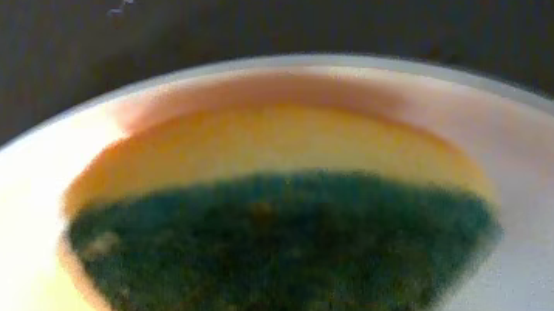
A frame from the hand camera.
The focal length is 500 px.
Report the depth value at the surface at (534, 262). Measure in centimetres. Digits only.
9

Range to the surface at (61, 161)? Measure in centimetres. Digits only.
9

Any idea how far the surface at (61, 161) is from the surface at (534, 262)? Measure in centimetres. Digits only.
9

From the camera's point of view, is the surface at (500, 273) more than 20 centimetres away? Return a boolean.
false

